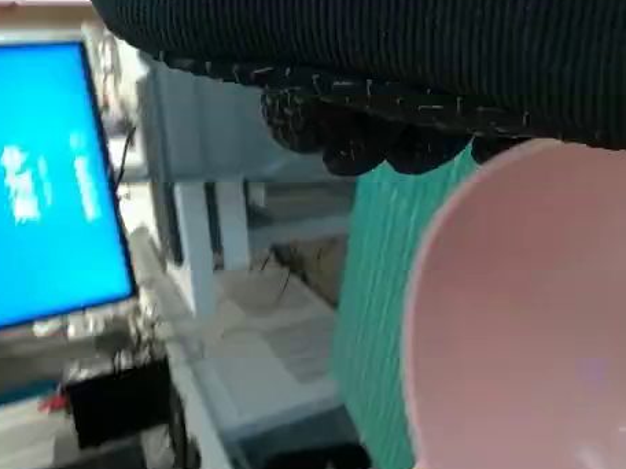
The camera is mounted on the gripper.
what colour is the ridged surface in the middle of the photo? it's green, with a bit of a teal tint.
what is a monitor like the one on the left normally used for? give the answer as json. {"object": "monitor", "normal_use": "showing images or information from a computer"}
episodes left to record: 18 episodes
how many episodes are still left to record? there are 18 episodes left to record.
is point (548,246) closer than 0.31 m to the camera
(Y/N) Y
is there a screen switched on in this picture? yes, there's a lit screen on the left side.
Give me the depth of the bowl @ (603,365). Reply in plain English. Close to 0.18 m.
